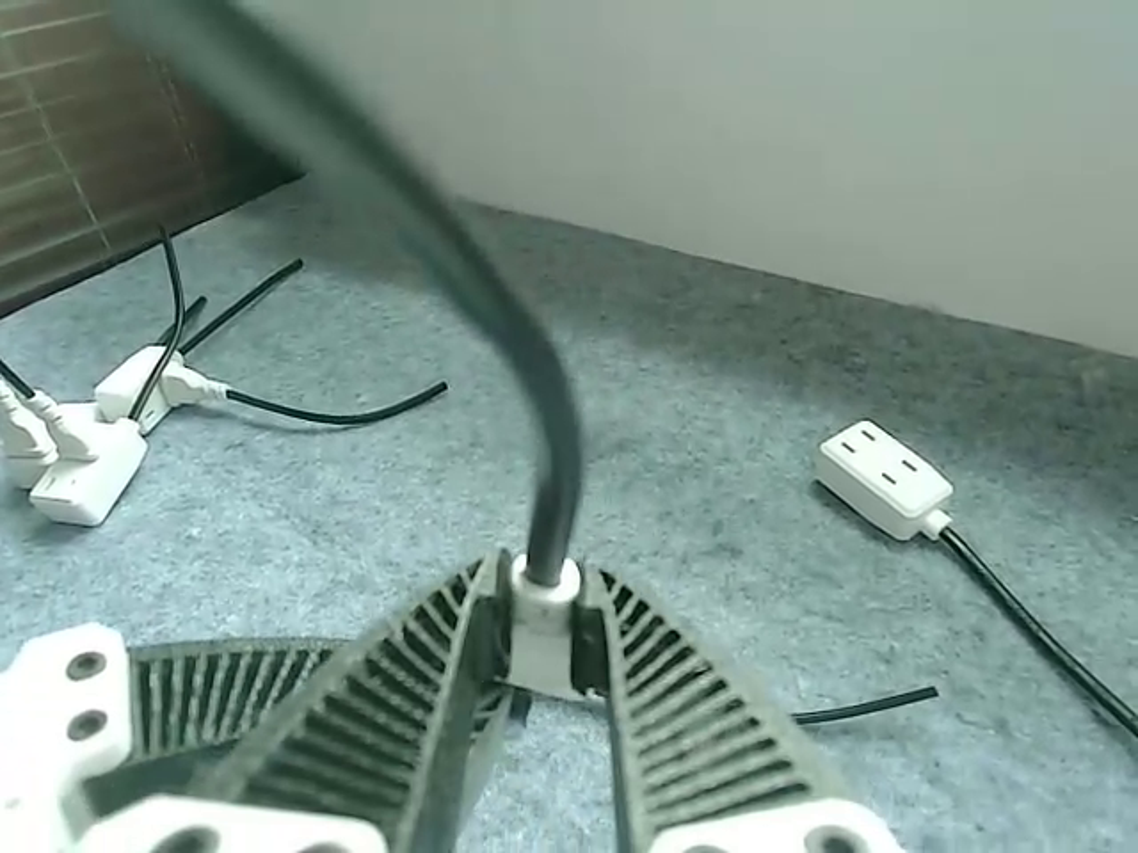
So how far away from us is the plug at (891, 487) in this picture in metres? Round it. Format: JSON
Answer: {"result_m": 0.32}
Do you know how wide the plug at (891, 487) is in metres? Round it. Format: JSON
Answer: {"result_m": 0.03}
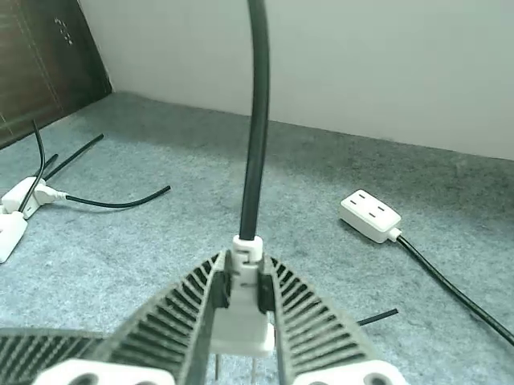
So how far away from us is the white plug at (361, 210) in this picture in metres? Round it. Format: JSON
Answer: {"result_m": 0.32}
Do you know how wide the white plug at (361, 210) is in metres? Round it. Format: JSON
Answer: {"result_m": 0.03}
